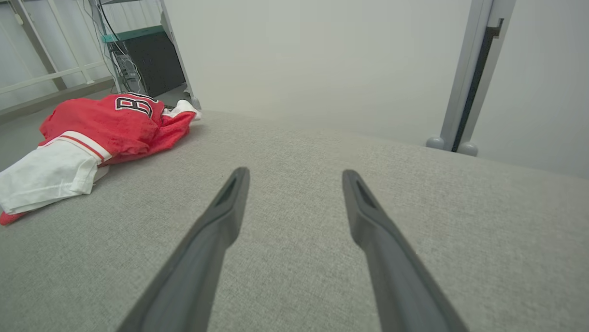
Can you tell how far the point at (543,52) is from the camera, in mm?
Its depth is about 397 mm.

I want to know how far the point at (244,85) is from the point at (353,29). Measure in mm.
About 449 mm.

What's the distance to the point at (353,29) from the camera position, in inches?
22.2 in.

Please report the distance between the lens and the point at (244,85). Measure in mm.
Roughly 869 mm.

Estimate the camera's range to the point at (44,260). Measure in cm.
23.1 cm, roughly.

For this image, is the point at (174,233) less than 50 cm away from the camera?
Yes

